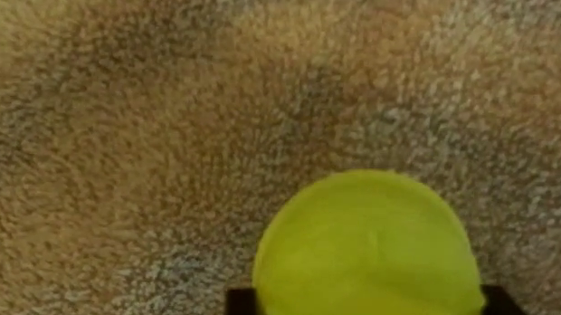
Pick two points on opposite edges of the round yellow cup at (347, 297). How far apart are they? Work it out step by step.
Real size ≈ 4.9 cm
Endpoints: (260, 308), (480, 281)
Size in the image = sqrt((480 - 260)^2 + (308 - 281)^2) = 222 px
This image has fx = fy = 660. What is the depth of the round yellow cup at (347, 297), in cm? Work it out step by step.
Depth = focal length * real size / size in the image = 660 * 4.9 / 222 = 14.6 cm
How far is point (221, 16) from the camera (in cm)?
16.9
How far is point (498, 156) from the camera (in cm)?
17.5
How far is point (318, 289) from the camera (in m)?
0.145
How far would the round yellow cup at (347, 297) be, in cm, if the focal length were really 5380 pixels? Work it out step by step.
Depth = focal length * real size / size in the image = 5380 * 4.9 / 222 = 118.7 cm
